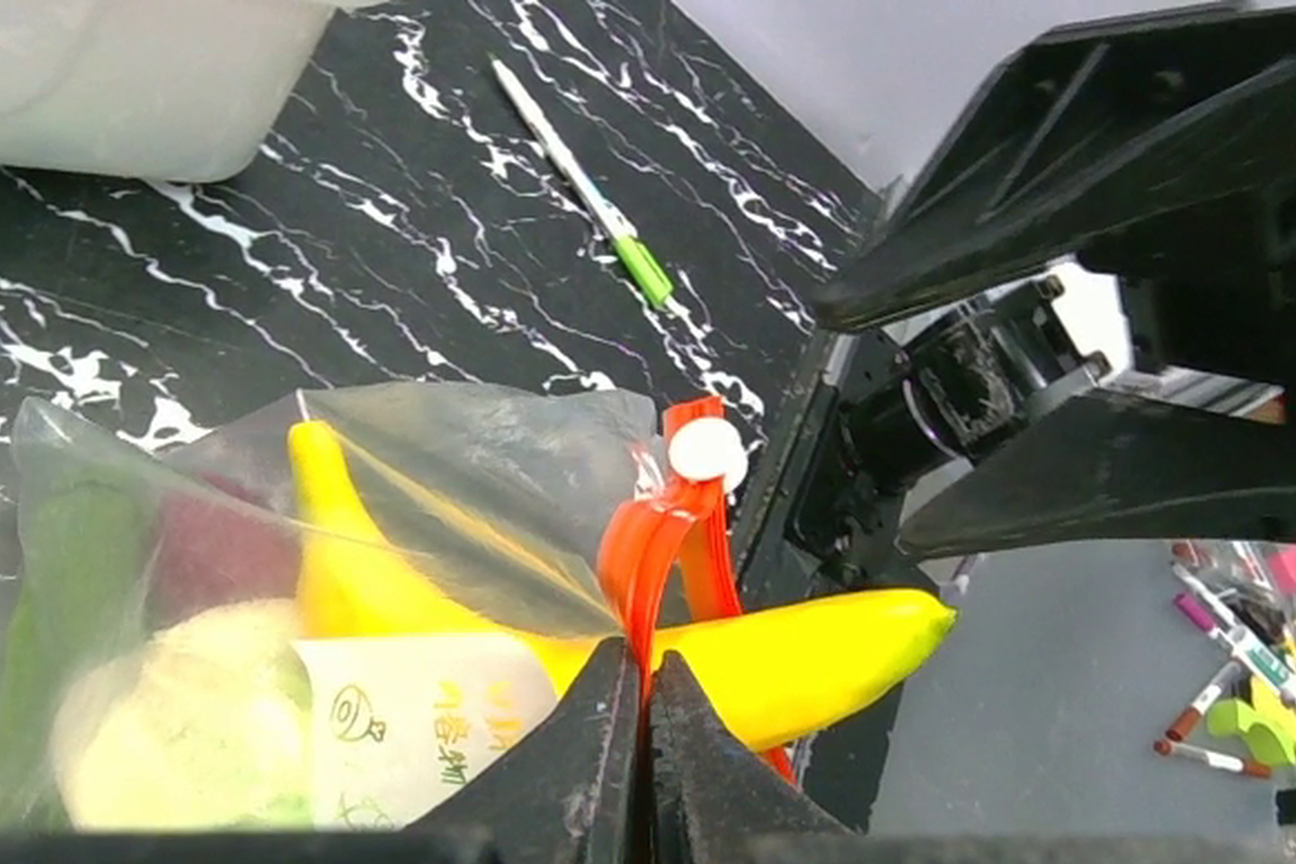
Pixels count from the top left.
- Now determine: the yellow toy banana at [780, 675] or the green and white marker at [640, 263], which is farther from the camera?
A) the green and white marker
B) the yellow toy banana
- A
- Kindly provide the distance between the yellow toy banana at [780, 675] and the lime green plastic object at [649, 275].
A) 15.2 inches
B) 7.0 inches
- A
